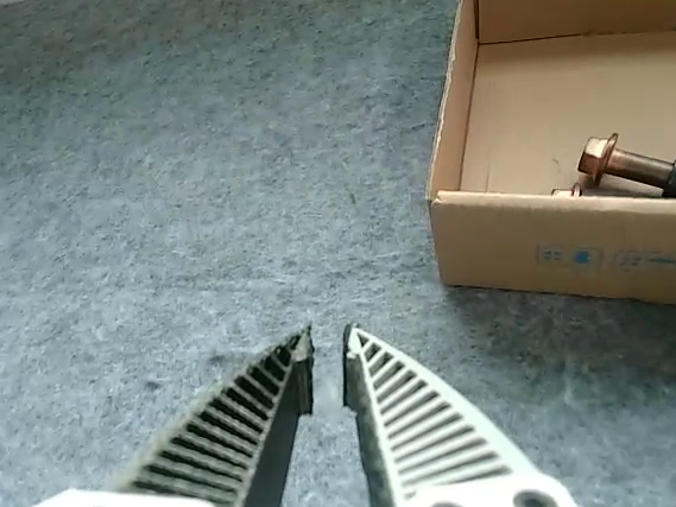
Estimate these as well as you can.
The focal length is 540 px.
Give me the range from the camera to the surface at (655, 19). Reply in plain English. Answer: Relative to the camera, the surface at (655, 19) sits at a depth of 24.8 centimetres.
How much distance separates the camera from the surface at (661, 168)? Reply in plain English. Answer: The surface at (661, 168) has a depth from the camera of 19.4 centimetres.
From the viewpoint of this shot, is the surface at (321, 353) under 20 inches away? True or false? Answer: true
